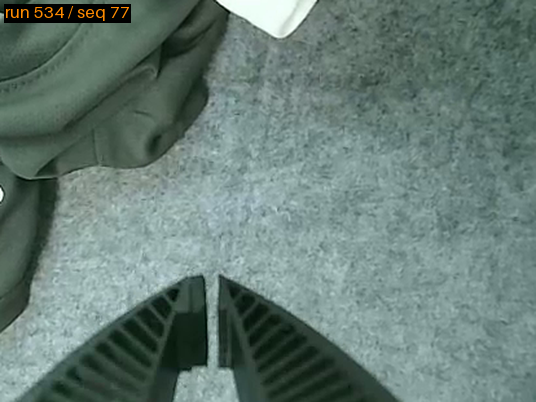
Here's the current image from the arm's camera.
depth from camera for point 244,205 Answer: 0.238 m
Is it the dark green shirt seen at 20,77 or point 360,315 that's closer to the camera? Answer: the dark green shirt seen at 20,77
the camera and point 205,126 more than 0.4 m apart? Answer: no
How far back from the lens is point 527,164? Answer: 0.231 m
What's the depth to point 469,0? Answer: 0.219 m
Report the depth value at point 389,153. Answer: 0.232 m
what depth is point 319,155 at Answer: 0.233 m
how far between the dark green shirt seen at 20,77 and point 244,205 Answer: 0.097 m
